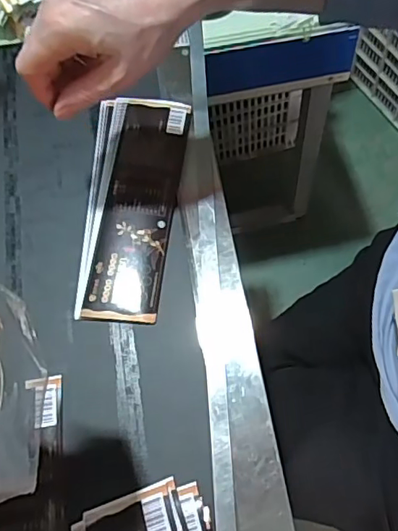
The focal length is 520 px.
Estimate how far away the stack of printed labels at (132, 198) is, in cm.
49.6
